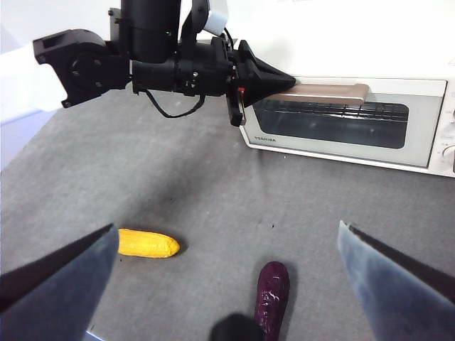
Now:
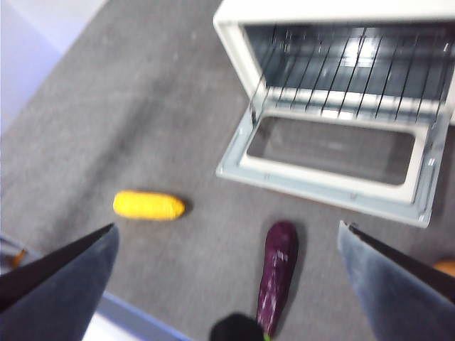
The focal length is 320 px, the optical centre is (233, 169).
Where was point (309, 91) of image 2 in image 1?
[300, 139]
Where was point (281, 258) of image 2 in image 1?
[273, 299]
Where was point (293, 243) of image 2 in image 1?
[284, 283]
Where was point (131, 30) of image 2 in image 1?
hidden
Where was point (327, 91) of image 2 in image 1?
[315, 140]
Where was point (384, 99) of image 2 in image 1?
[369, 149]
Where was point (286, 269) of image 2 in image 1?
[277, 309]
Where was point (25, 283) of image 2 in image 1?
on the gripper
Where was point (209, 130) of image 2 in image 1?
[206, 172]
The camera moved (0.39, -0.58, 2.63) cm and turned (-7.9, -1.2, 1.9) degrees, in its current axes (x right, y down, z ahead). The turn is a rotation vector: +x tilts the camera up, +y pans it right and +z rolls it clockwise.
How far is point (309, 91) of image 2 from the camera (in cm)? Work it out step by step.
Same point in image 1: (300, 139)
Lens distortion: small
Without the rotation = (300, 139) rotated by (7.9, 1.2, -1.9) degrees = (307, 91)
Shift in x = 307 - 309 = -2 px, too small to triangulate
Depth ~ 47.9 cm
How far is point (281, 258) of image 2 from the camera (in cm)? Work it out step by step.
Same point in image 1: (273, 299)
Lens distortion: small
Without the rotation = (273, 299) rotated by (7.9, 1.2, -1.9) degrees = (281, 249)
Shift in y = 249 - 258 = -9 px, too small to triangulate
Depth ~ 40.4 cm
